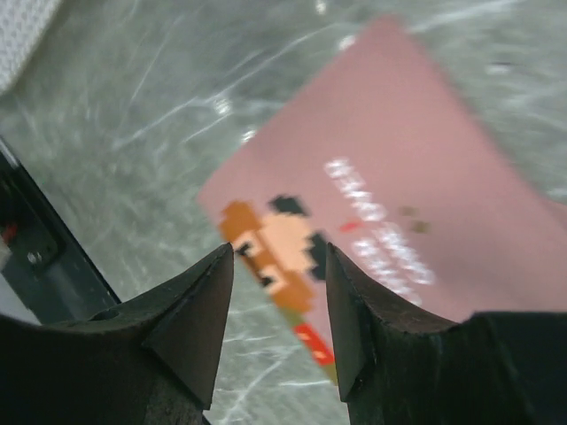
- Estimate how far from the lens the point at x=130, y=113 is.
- 35.0 cm.
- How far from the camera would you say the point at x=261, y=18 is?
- 29.2 cm.
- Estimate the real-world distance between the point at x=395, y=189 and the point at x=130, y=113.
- 27.0 cm.
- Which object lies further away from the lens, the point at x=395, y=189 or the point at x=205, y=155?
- The point at x=205, y=155.
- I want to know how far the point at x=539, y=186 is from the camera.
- 24.4 cm.
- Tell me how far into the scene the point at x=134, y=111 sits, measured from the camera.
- 34.8 cm.
